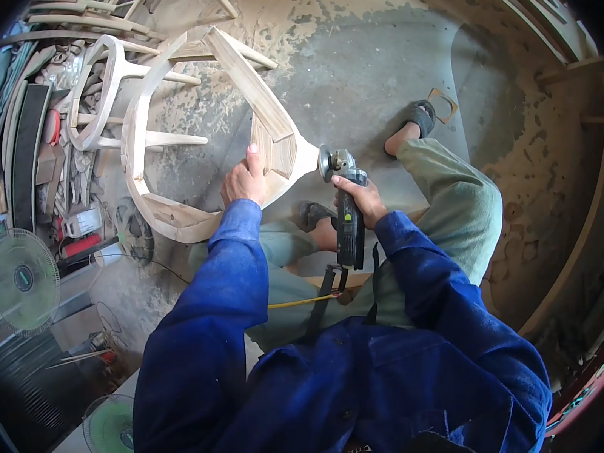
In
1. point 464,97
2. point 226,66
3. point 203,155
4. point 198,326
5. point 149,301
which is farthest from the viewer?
point 149,301

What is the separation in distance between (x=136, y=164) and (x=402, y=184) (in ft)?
2.841

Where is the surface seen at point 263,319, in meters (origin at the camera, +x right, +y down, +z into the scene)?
(-0.056, 0.134, 0.314)

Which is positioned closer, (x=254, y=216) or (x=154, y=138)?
(x=254, y=216)

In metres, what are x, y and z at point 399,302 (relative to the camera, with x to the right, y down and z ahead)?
(0.193, 0.148, 0.411)

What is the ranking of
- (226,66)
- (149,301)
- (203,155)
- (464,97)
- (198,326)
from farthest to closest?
(149,301) → (203,155) → (464,97) → (226,66) → (198,326)

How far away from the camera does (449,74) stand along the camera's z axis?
0.596 meters

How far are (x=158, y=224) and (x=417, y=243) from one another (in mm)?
597

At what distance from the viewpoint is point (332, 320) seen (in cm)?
42.1

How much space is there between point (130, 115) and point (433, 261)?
0.800 metres

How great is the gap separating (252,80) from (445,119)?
0.684 metres

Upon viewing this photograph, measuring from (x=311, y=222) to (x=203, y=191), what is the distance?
520mm

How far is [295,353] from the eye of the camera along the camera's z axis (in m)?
0.216

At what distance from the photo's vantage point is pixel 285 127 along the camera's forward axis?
38.9 centimetres

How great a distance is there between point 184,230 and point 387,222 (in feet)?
1.477

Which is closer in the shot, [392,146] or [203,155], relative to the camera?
[392,146]

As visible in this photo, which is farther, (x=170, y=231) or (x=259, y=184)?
(x=170, y=231)

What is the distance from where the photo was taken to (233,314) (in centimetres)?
27.7

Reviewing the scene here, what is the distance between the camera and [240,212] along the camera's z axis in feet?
1.258

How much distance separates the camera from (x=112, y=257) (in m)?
1.316

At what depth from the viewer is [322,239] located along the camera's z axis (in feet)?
2.312

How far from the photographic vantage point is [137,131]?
18.95 inches

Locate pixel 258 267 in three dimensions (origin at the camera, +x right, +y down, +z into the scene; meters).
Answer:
(-0.069, 0.066, 0.364)
